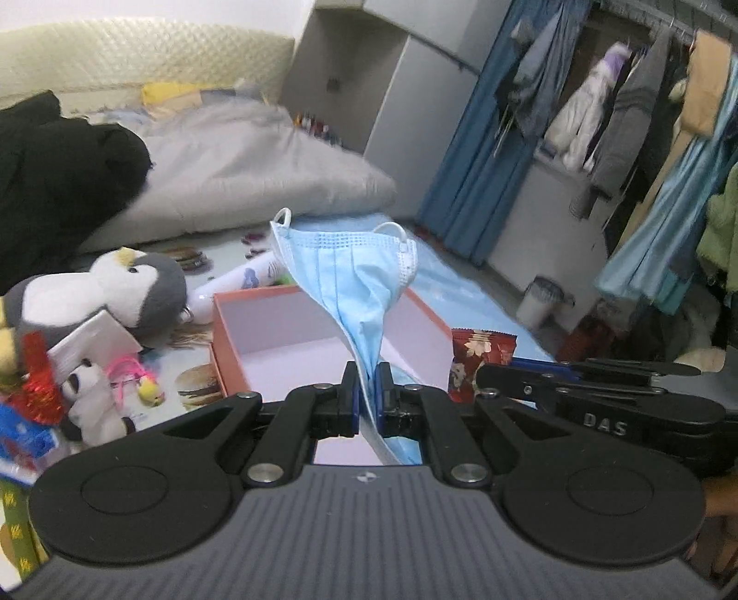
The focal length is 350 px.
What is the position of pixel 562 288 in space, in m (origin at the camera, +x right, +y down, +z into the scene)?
(1.280, -0.010, 2.041)

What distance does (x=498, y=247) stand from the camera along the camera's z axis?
2.369 meters

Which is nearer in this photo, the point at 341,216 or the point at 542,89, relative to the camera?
the point at 341,216

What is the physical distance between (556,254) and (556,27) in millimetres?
1445

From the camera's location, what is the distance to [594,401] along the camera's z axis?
12.3cm

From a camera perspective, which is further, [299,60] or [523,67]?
[299,60]

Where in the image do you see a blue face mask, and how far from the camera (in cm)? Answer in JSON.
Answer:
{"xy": [350, 273], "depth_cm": 17.8}

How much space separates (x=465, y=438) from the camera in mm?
72

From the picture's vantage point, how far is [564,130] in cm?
130.4

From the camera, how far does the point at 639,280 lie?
96.4cm

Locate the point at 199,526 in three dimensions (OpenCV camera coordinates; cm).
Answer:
(-2.7, 3.8, 4.1)

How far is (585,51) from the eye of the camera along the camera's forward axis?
145.1 centimetres

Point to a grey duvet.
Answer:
(240, 170)

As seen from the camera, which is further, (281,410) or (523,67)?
(523,67)

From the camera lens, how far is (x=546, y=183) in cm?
200.5

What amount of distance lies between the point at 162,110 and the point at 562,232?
2.314 m

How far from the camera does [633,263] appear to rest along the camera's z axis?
0.960 meters

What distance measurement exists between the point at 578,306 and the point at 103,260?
2364mm

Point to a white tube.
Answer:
(240,281)

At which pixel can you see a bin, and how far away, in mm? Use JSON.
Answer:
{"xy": [539, 300], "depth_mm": 1934}

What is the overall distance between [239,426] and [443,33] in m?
2.183

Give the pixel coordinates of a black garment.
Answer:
[60, 170]

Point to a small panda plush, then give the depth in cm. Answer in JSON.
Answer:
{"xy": [92, 396], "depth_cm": 26.0}
